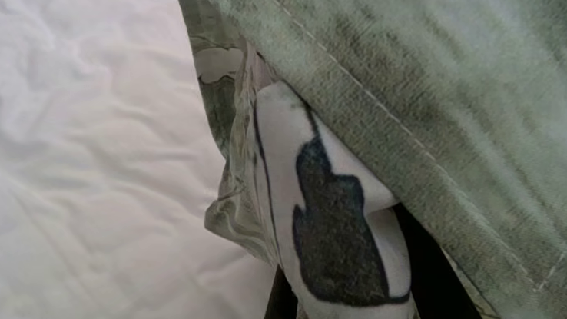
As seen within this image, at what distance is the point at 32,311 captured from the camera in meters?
0.39

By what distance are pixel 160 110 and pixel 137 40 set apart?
11.1 centimetres

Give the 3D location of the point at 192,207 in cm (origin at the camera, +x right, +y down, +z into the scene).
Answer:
(-8.3, 4.4, 45.9)

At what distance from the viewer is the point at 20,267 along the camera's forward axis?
1.329ft

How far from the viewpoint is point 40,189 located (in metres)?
0.45

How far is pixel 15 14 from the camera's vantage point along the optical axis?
22.86 inches

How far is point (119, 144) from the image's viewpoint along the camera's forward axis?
494mm

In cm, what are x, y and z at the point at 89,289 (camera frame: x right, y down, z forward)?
(-15.7, 10.5, 40.3)

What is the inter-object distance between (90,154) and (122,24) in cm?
19.6

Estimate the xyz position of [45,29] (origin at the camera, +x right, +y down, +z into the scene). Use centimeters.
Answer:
(-26.2, -14.2, 57.4)

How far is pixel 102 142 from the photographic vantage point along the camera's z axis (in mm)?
494

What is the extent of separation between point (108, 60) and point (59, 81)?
2.32 inches

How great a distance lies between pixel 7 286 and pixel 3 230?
5.1 centimetres

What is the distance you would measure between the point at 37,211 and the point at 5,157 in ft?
0.23

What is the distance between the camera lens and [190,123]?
1.736 ft

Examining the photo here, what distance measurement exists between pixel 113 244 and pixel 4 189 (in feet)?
0.36

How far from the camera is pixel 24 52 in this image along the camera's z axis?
21.66 inches

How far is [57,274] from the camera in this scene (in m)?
0.41
